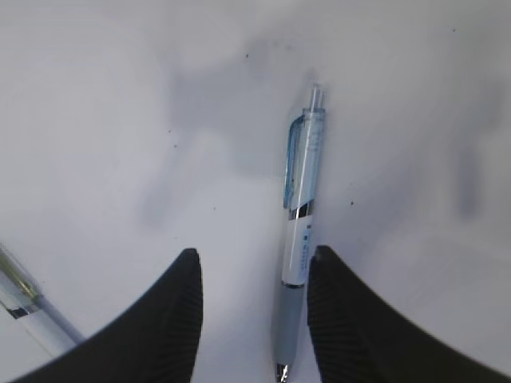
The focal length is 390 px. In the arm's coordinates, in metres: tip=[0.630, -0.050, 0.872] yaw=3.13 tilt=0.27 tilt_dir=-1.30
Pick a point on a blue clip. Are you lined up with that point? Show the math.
Blue clip: pixel (293, 137)
Where the gripper would land: (262, 202)
Offset right in the image ≈ 0.016 m
Offset up in the image ≈ 0.032 m
Image right, in the arm's axes = (cos(yaw), sin(yaw)) = (cos(3.13), sin(3.13)) = (-1.000, 0.012)
Image up, in the arm's axes = (-sin(yaw), cos(yaw)) = (-0.012, -1.000)
Move = offset right × image right + offset up × image up = 0.016 × (-1.000, 0.012) + 0.032 × (-0.012, -1.000) = (-0.016, -0.032) m
Goal = tip + move = (0.630, -0.050) + (-0.016, -0.032) = (0.614, -0.082) m
Distance to move = √((-0.016)² + (-0.032)²) = 0.036 m
Lined up (within 0.02 m)? 0.036 ≥ 0.02, so no
